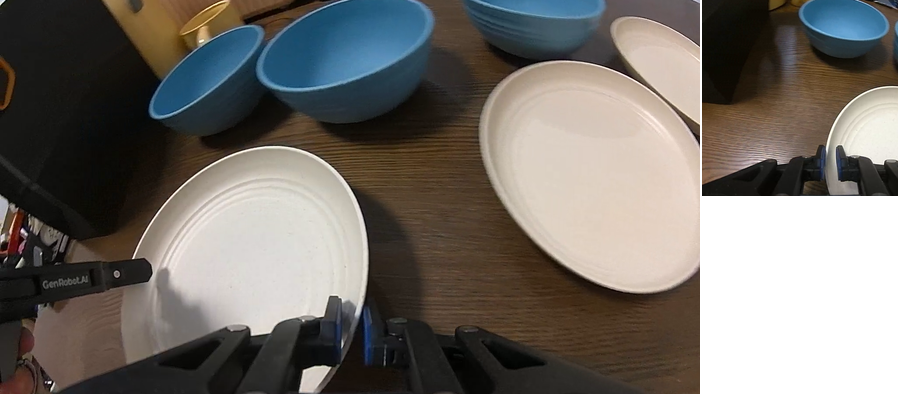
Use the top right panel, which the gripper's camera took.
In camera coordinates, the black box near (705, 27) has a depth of 15.8 centimetres.
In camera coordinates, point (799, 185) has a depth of 7.0 centimetres.
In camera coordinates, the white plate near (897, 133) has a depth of 16.8 centimetres.
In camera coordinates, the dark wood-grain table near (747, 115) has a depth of 23.7 centimetres.
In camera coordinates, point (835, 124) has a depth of 15.7 centimetres.
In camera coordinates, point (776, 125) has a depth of 22.6 centimetres.
